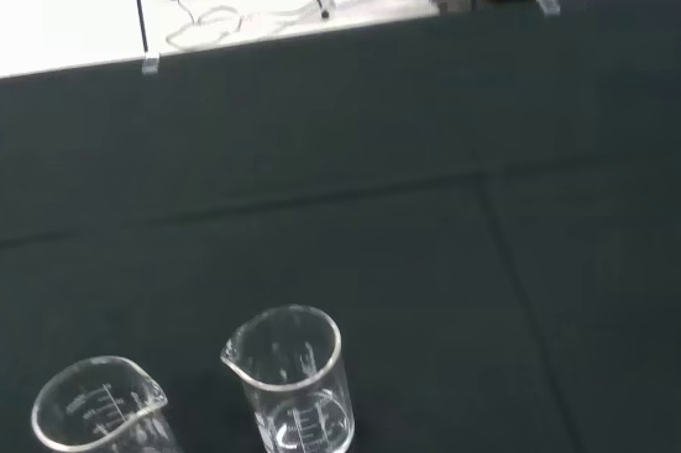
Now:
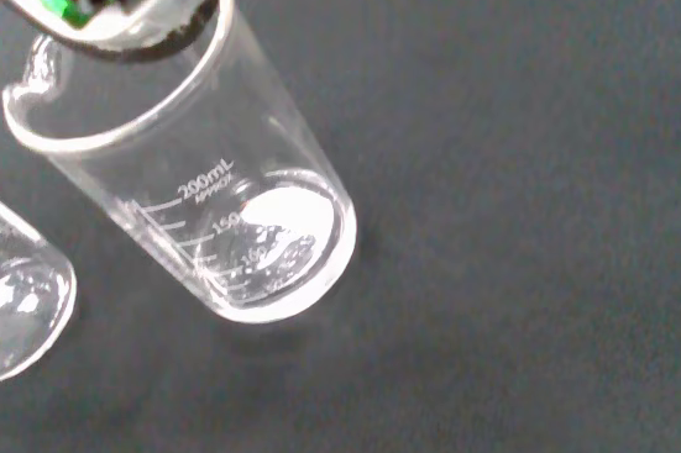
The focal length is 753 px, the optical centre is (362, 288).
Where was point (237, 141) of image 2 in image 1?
[333, 385]
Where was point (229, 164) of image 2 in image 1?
[328, 395]
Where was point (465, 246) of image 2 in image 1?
[405, 427]
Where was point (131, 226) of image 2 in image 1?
[278, 424]
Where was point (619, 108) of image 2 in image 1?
[460, 363]
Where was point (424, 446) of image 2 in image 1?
out of view
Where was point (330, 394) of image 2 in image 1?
out of view
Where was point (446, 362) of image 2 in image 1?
out of view
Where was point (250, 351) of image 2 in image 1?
out of view
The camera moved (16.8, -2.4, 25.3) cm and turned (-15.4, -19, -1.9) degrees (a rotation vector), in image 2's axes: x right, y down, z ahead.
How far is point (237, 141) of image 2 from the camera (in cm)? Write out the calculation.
Match in image 1: (333, 385)
Lens distortion: small
Corrected for the turn = (333, 385) rotated by (15.4, 19, 1.9) degrees = (591, 183)
Shift in x = 591 - 237 = 354 px
Pixels from centre = 591 - 362 = 229 px
Depth = (focal length * move right - pixels from centre * move ahead) / shift = (753 * 16.8 - 229 * 25.3) / 354 = (12650.4 - 5793.7) / 354 = 6856.7 / 354 = 19.4 cm
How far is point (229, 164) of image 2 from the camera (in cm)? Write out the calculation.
Match in image 1: (328, 395)
Lens distortion: small
Corrected for the turn = (328, 395) rotated by (15.4, 19, 1.9) degrees = (585, 193)
Shift in x = 585 - 229 = 356 px
Pixels from centre = 585 - 362 = 223 px
Depth = (focal length * move right - pixels from centre * move ahead) / shift = (753 * 16.8 - 223 * 25.3) / 356 = (12650.4 - 5641.9) / 356 = 7008.5 / 356 = 19.7 cm
